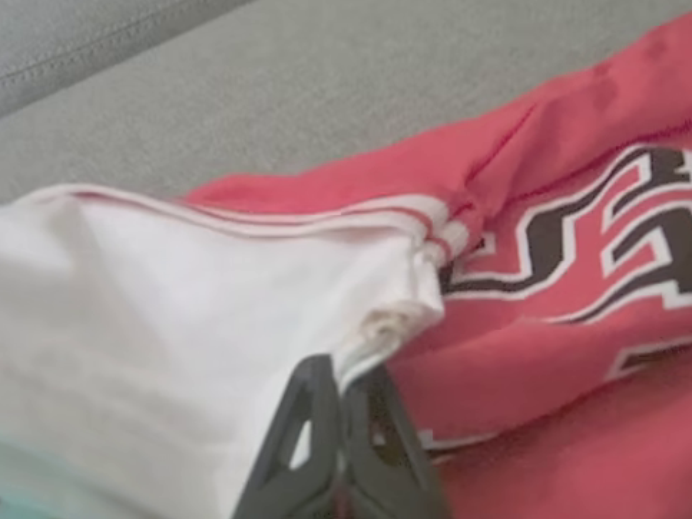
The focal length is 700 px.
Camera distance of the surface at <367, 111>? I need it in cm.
approximately 21.5 cm
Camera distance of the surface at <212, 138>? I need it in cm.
approximately 22.4 cm
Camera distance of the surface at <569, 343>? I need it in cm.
approximately 11.2 cm
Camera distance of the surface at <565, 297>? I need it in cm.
approximately 12.8 cm
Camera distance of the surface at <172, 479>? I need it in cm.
approximately 10.5 cm
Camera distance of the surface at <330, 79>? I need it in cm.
approximately 23.8 cm
